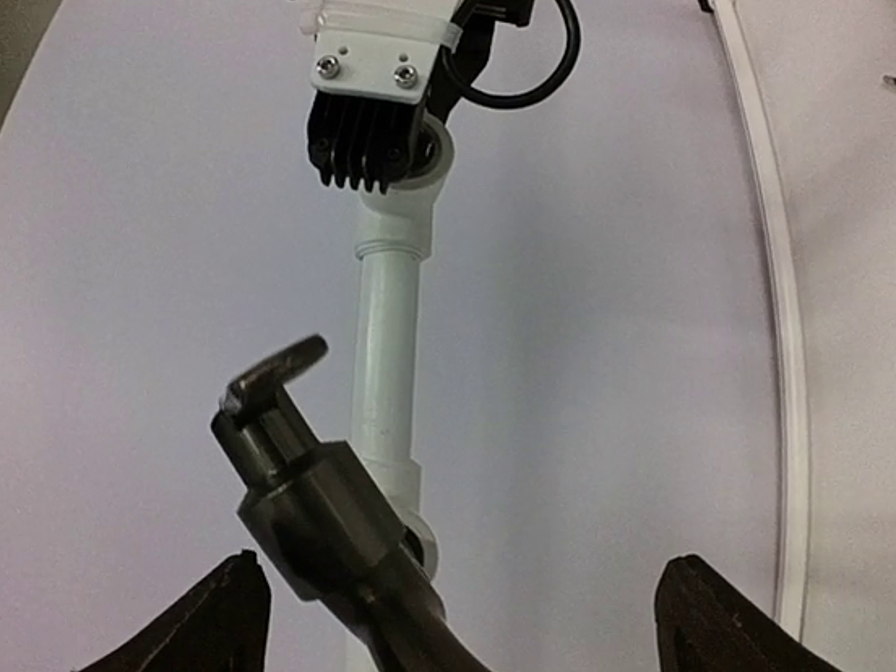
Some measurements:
* **the small dark grey-black metal faucet in-plane gripper correction:** left: 0.027 m; up: 0.005 m
* **remaining end effector advance to the small dark grey-black metal faucet:** 0.013 m
